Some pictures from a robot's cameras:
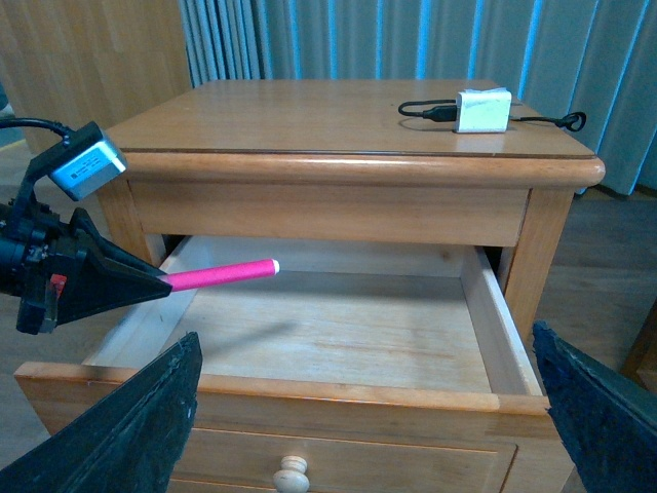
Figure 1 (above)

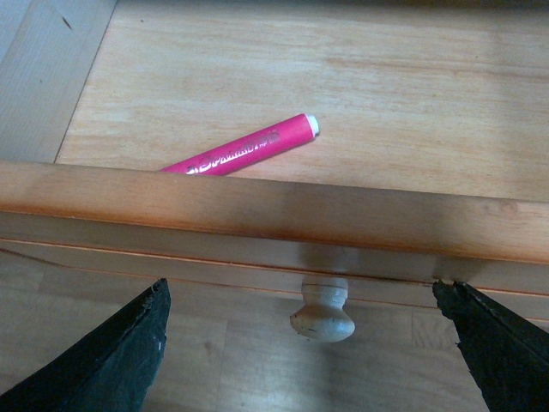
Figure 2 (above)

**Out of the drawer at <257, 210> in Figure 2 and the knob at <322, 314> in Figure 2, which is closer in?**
drawer

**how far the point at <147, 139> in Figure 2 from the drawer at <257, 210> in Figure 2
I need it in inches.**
6.4

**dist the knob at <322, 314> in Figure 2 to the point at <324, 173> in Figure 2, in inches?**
3.7

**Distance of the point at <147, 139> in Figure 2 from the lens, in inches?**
8.4

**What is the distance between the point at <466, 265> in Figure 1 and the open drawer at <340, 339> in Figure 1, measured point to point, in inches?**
7.2

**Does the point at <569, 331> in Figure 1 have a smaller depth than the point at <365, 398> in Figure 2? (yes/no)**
No.

